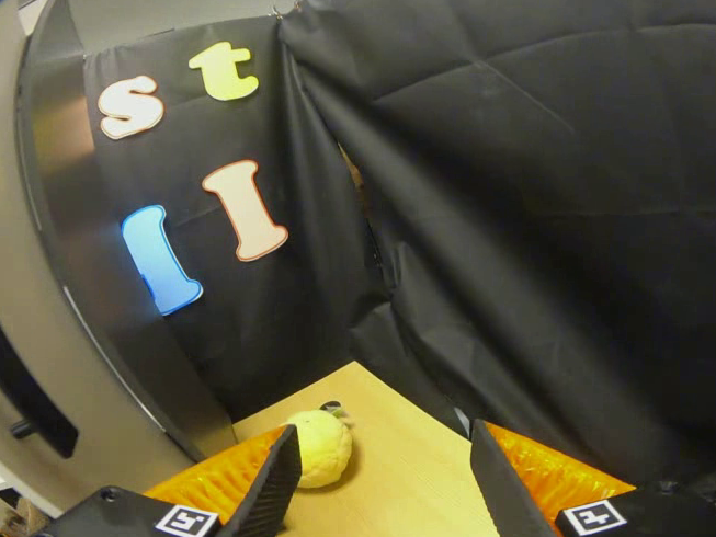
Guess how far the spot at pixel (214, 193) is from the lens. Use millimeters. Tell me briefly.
In camera coordinates, the spot at pixel (214, 193) has a depth of 875 mm.
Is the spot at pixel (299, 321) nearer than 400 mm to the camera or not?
No
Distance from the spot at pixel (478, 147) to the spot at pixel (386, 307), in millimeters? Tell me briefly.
The distance from the spot at pixel (386, 307) to the spot at pixel (478, 147) is 606 mm.
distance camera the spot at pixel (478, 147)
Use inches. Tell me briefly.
The spot at pixel (478, 147) is at a depth of 24.2 in.
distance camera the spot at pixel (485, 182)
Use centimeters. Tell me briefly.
The camera is separated from the spot at pixel (485, 182) by 65.0 cm.
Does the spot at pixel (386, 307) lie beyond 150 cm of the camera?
No
